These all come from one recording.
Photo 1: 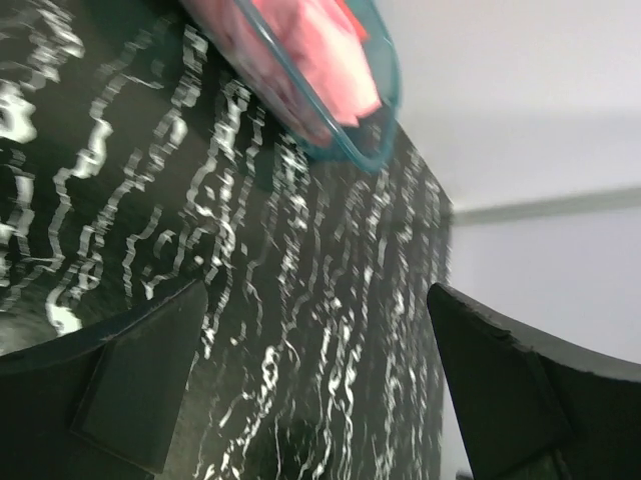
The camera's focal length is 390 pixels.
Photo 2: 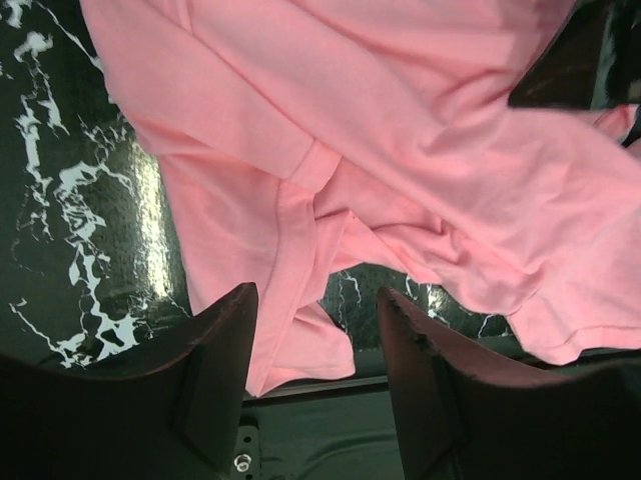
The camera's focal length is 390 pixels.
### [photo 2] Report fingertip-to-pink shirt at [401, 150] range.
16.3 cm.

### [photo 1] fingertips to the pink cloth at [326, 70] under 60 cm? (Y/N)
Y.

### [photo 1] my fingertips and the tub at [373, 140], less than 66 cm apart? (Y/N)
Y.

